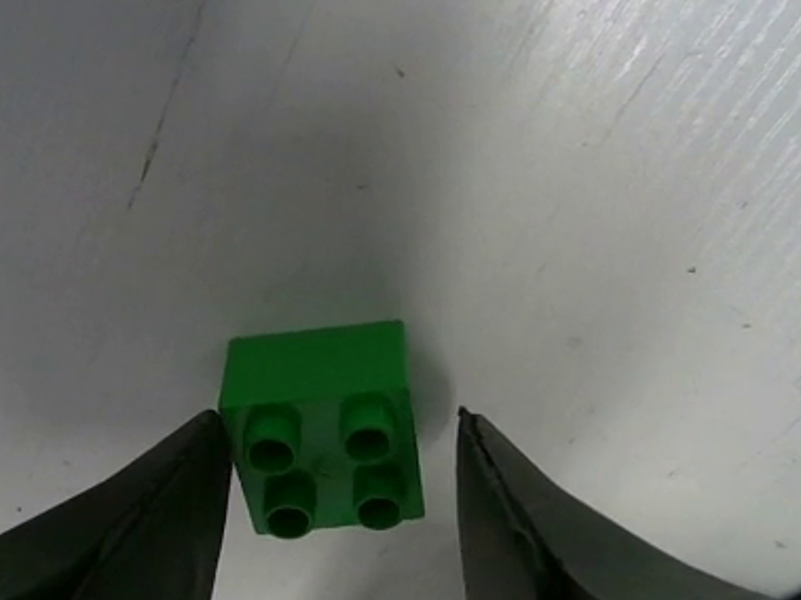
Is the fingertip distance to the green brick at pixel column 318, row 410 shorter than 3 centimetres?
yes
